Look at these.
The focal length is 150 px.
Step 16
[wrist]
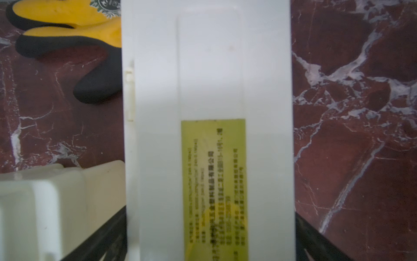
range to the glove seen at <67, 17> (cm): 14.7
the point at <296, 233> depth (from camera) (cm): 7.2
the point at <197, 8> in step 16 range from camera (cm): 7.1
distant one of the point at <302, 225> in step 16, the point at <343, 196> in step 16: point at <343, 196> in step 16
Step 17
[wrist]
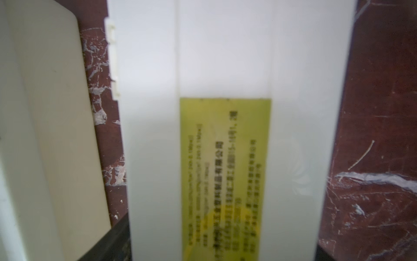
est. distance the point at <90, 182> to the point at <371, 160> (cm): 28.3
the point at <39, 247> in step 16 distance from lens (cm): 8.5
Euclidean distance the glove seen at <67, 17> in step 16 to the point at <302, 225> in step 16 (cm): 24.9
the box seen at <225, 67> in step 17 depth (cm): 5.0
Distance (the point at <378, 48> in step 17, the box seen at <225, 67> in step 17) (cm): 17.2
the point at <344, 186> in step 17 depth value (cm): 15.1
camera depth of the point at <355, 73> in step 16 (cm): 15.1
